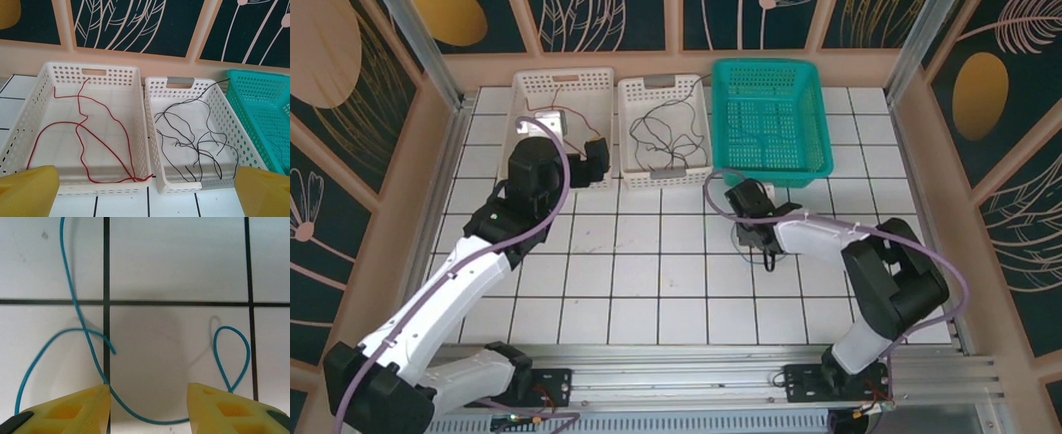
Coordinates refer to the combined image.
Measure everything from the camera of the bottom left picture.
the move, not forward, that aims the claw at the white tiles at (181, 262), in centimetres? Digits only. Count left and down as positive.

[-2.2, -5.8]

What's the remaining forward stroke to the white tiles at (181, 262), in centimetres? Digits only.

5.9

